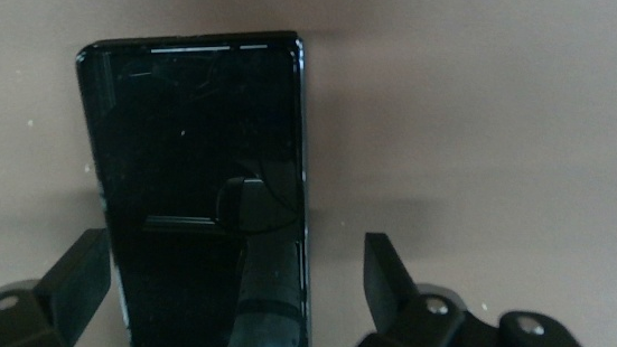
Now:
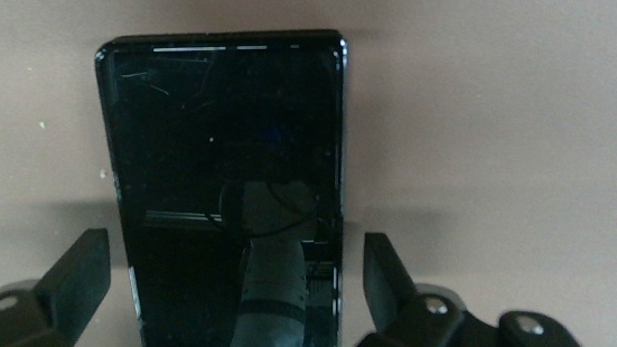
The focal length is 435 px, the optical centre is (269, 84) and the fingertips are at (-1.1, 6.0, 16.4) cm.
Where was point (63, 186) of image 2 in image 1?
[51, 179]
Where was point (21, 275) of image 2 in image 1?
[20, 272]
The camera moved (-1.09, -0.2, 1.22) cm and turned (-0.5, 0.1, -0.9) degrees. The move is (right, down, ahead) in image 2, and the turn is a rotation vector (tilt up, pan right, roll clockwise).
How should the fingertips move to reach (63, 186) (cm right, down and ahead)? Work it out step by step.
In image 1: (51, 179)
Lens distortion: small
Without the rotation = (51, 179) rotated by (0.5, -0.1, 0.9) degrees = (49, 172)
Shift in x = 49 − 63 = -14 px
Pixels from centre = 49 − 269 = -220 px
Depth = (focal length × move right − pixels from centre × move ahead) ÷ shift = (435 × (-1.09) − (-220) × 1.22) ÷ (-14) = (-474.15 − (-268.4)) ÷ (-14) = -205.75 ÷ (-14) = 14.7 cm
Right of the camera = (x − centre x) × depth ÷ focal length = (63 − 269) × 14.7 ÷ 435 = -7.0 cm
Down from the camera = (y − centre y) × depth ÷ focal length = (186 − 84) × 14.7 ÷ 435 = 3.4 cm
From the fingertips = (right, down, depth) − fingertips = (-7.0, 3.4, 14.7) − (-1.1, 6.0, 16.4) = (-5.9, -2.6, -1.7) cm
If I closed now, would that point be between the fingertips? no
